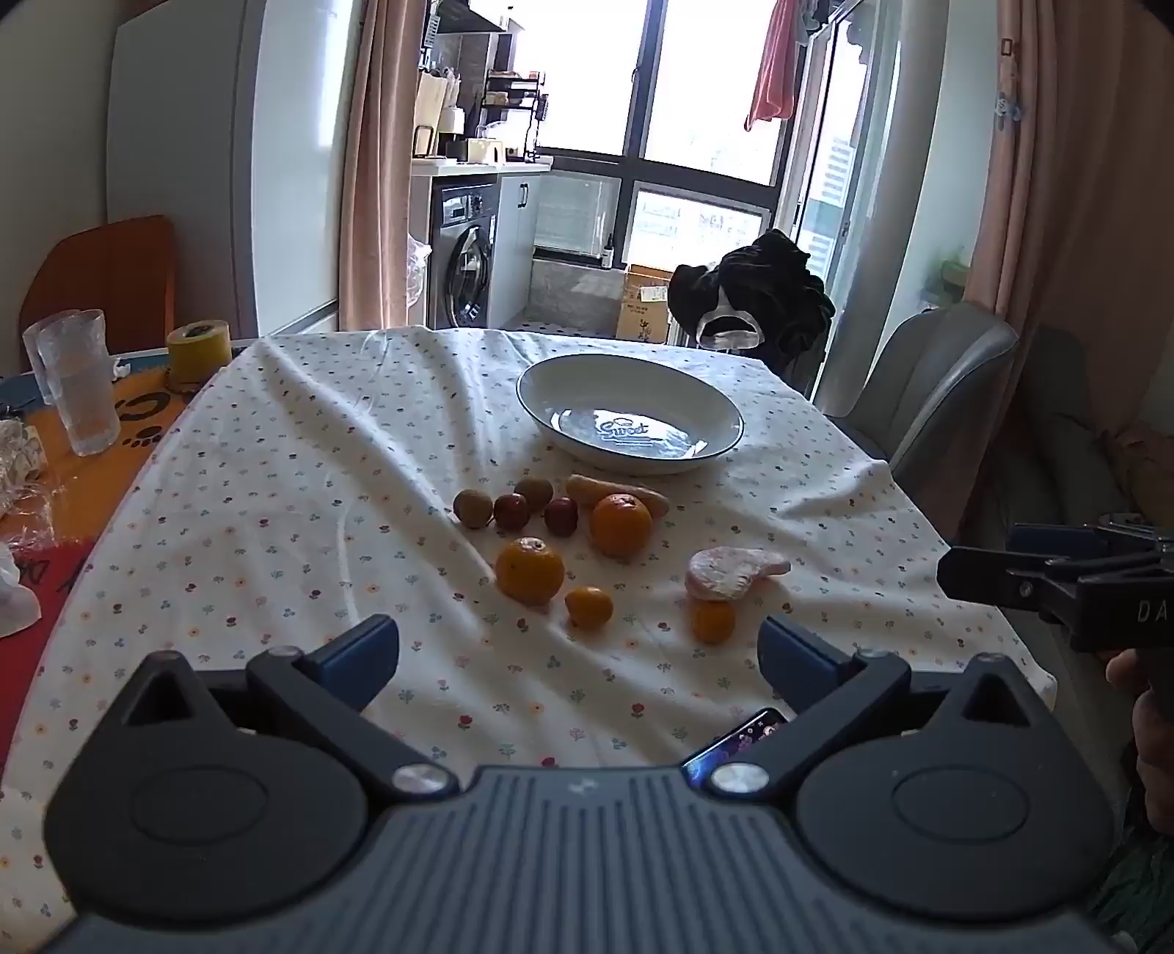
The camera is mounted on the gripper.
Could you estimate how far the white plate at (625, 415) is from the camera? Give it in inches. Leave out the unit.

21.1

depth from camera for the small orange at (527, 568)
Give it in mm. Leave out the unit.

310

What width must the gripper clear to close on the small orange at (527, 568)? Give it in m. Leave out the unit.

0.040

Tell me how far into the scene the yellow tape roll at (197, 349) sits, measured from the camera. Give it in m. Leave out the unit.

0.489

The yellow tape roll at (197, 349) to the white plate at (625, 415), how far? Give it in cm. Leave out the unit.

48.5

